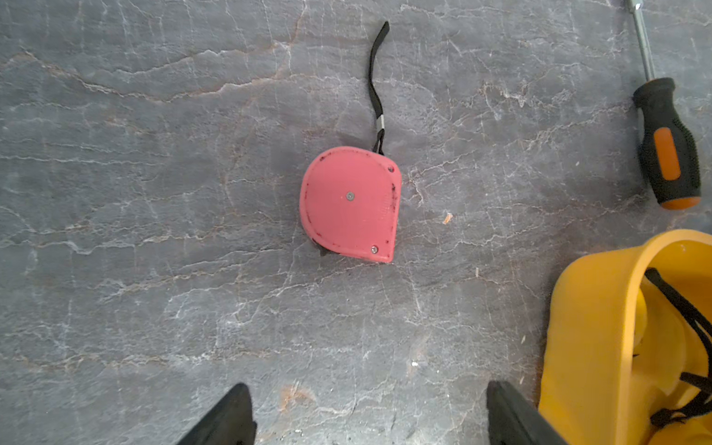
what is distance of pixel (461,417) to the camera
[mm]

189 mm

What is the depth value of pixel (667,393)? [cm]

22.0 cm

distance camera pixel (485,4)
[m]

0.238 m

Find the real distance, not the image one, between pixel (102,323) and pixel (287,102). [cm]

15.1 cm

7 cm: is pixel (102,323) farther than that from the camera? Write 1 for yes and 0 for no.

1

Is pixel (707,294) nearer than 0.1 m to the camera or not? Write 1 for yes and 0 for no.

0

